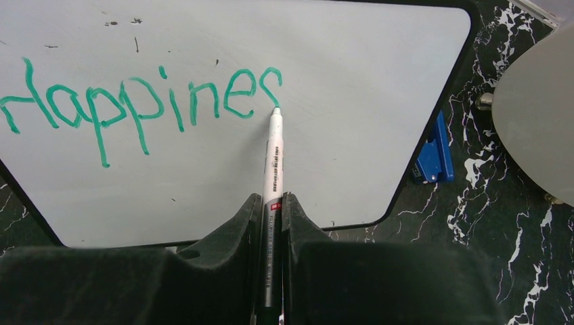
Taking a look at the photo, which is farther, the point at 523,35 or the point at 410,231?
the point at 523,35

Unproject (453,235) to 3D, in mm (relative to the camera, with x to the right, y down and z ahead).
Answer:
(202, 85, 354)

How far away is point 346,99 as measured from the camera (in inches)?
7.47

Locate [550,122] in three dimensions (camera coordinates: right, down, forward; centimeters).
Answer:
(28.6, -4.6, 31.5)

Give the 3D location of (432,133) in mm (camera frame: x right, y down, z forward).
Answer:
(171, -39, 345)

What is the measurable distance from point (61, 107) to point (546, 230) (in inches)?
21.01

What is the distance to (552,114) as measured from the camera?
0.309 meters

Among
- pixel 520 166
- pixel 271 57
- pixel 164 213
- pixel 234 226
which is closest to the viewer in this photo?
pixel 234 226

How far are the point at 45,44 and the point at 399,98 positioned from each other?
0.203 metres

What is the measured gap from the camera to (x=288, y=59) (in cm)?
16.6

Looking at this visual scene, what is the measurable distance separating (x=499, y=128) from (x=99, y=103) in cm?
42.7

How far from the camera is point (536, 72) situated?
0.984 feet

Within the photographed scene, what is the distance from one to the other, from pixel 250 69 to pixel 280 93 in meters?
0.024

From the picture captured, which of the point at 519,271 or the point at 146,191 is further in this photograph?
the point at 519,271

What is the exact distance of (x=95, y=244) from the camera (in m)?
0.251

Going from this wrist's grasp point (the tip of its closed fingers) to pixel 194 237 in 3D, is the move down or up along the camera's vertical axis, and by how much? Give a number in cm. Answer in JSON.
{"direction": "down", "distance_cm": 4.8}

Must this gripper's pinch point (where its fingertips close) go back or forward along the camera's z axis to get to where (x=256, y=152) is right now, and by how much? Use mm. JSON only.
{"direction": "forward", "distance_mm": 57}

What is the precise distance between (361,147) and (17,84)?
0.698ft

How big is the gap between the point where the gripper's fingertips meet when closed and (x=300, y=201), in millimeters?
107

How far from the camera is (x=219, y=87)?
17.3 centimetres

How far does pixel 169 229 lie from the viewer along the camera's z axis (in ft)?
0.832

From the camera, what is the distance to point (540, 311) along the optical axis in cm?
36.0

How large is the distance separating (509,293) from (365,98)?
1.114 ft

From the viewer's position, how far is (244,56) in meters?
0.162

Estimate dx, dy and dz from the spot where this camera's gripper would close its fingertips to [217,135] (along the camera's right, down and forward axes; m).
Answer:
(-0.038, -0.038, 0.045)

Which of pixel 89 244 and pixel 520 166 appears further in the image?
pixel 520 166

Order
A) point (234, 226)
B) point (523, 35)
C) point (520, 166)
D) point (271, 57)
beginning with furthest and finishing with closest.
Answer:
point (523, 35) → point (520, 166) → point (271, 57) → point (234, 226)
